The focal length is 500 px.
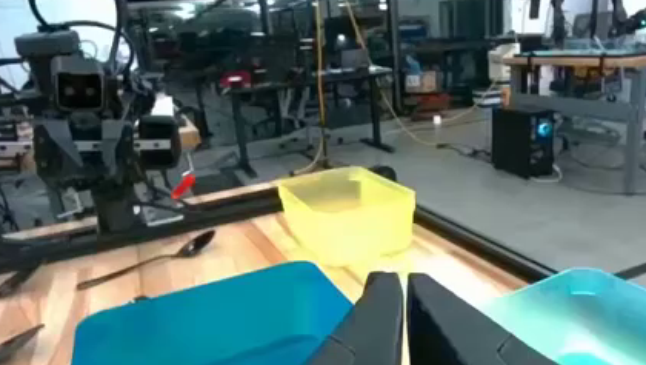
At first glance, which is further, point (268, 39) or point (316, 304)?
point (268, 39)

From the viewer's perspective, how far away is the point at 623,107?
292.8 cm

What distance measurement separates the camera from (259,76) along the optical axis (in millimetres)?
4307

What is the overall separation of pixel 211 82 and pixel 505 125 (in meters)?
2.379

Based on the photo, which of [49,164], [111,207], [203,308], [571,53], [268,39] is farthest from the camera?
[268,39]

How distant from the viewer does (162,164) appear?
0.580 metres

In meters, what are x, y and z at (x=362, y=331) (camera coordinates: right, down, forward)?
(0.006, 0.023, 0.075)

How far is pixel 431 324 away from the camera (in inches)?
3.16

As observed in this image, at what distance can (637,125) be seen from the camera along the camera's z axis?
287.3 cm

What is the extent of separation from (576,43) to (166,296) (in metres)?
3.801

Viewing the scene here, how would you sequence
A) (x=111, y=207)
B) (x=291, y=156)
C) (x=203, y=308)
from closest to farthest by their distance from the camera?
(x=203, y=308) → (x=111, y=207) → (x=291, y=156)

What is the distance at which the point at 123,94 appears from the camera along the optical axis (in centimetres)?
59.0

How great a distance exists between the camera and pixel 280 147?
16.475 ft

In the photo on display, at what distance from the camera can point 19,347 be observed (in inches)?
18.44

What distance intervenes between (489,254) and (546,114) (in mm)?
3285

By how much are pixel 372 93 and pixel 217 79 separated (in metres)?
1.576

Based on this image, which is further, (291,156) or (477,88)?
(477,88)

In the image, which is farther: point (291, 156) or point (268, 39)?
point (291, 156)

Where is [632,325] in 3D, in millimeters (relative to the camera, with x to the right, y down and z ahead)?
(219, 101, 329)

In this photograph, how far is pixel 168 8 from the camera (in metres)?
4.059

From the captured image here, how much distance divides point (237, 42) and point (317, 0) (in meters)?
0.883

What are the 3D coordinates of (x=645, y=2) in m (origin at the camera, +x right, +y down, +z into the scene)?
(2.456, -1.374, 3.691)

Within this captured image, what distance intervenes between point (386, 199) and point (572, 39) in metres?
3.629
